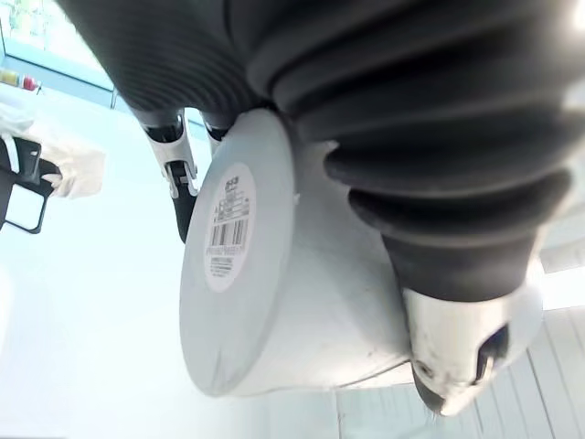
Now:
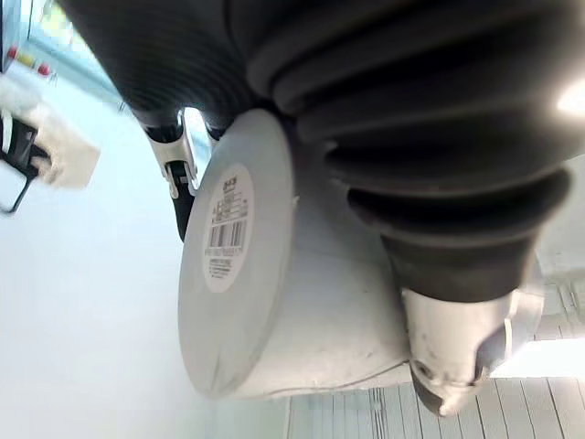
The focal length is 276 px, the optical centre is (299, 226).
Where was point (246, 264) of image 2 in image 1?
moved
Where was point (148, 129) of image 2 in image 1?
on the gripper
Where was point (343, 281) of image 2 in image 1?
moved
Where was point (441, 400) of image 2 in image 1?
on the gripper
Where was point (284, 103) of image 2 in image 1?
on the gripper
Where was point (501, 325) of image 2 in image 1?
on the gripper
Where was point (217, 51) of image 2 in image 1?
on the gripper
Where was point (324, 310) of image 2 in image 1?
moved
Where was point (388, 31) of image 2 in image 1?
on the gripper
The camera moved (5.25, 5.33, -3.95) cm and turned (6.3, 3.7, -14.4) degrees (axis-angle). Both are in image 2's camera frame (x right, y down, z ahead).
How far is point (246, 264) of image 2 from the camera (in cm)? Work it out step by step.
Same point in image 1: it moved, so can't triangulate
Depth by eye ≈ 7.5 cm
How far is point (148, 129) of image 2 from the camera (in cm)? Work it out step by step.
Same point in image 1: it moves with the camera, so can't triangulate
Depth by eye ≈ 12.5 cm
